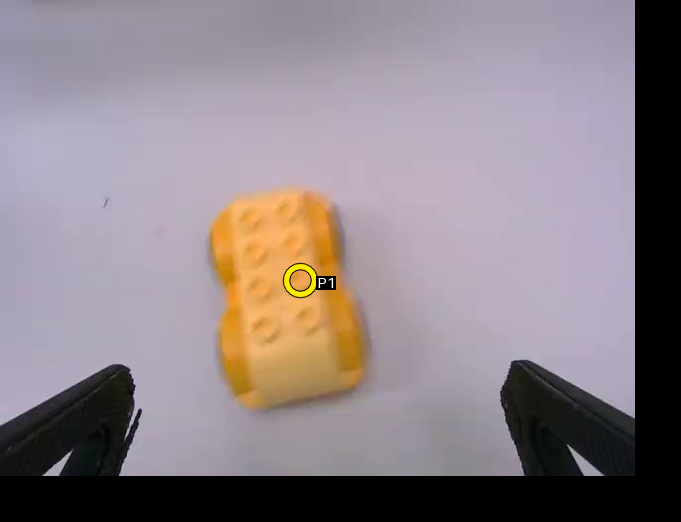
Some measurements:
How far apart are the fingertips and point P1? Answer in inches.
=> 2.1
